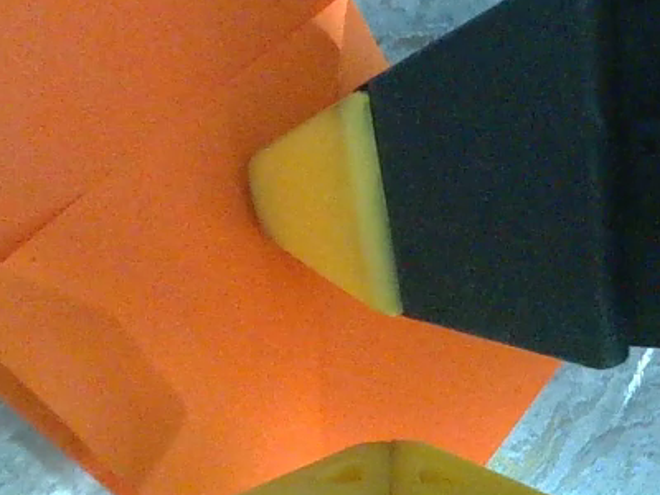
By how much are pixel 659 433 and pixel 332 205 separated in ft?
0.593

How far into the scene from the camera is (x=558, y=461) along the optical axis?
0.190 m

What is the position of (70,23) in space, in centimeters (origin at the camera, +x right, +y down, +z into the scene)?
(-4.2, -3.6, 10.8)

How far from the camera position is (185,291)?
0.122m

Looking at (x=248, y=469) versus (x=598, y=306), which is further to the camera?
(x=248, y=469)

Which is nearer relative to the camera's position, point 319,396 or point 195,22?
point 195,22

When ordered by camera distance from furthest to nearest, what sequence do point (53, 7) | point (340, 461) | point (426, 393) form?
point (426, 393) → point (53, 7) → point (340, 461)

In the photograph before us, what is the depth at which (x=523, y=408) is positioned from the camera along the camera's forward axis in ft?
0.582

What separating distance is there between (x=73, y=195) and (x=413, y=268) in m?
0.058

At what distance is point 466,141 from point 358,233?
0.021m

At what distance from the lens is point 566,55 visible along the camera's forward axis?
0.082 m

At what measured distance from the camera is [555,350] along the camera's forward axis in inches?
3.74

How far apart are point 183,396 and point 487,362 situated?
8.1cm

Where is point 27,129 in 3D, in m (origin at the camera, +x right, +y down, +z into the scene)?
(-0.048, -0.019, 0.106)

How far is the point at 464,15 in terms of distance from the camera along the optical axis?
0.153m

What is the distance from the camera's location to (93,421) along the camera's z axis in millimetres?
116

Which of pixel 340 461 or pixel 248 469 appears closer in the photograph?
pixel 340 461

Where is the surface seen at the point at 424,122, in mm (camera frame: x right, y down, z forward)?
(13, -17, 90)

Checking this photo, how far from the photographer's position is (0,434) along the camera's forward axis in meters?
0.108

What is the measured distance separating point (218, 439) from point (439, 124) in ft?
0.253

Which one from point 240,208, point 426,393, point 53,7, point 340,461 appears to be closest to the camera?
point 340,461

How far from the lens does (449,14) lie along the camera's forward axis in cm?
15.0

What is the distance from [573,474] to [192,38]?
0.543 ft
